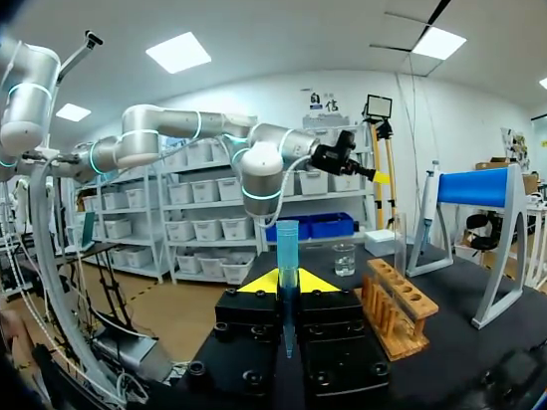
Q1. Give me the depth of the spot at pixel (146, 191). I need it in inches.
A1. 87.0 inches.

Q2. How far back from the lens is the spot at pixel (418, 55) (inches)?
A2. 66.8 inches.

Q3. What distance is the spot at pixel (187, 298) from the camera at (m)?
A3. 1.934 meters.

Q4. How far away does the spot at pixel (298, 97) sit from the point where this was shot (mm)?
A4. 2466 millimeters.

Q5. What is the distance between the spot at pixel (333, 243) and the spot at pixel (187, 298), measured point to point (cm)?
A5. 169.1 centimeters.

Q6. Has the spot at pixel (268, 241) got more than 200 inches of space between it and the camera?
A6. No.

